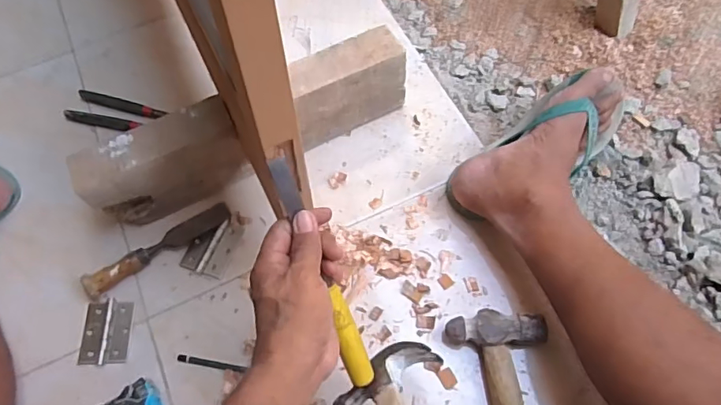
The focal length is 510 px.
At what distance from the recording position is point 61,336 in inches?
24.54

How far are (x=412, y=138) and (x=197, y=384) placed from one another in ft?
1.395

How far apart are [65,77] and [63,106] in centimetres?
6.6

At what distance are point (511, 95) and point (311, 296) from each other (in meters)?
0.519

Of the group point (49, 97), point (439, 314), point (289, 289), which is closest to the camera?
point (289, 289)

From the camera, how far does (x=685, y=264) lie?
1.978ft

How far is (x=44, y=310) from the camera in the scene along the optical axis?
632 millimetres

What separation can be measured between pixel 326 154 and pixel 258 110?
1.133 feet

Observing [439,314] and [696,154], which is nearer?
[439,314]

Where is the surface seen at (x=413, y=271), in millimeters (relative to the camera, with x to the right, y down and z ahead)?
(67, 86, 642)

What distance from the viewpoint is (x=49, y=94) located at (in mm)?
792

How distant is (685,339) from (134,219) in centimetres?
62.8

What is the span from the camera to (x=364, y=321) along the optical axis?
62.0 cm

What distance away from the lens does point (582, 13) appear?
0.839 m

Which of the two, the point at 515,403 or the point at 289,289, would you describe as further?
the point at 515,403

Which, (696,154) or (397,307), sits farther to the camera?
(696,154)

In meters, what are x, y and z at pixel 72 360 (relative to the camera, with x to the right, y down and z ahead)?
(-0.343, 0.189, 0.613)

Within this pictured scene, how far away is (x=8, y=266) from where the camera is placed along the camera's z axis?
2.157 ft

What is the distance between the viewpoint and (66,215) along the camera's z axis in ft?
2.256

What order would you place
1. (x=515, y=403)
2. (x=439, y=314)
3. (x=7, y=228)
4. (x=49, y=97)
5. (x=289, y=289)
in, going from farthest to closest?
(x=49, y=97)
(x=7, y=228)
(x=439, y=314)
(x=515, y=403)
(x=289, y=289)

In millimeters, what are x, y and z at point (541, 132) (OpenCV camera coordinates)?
(221, -85, 627)

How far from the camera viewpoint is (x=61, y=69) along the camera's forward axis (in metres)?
0.823

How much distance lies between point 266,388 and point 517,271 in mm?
381
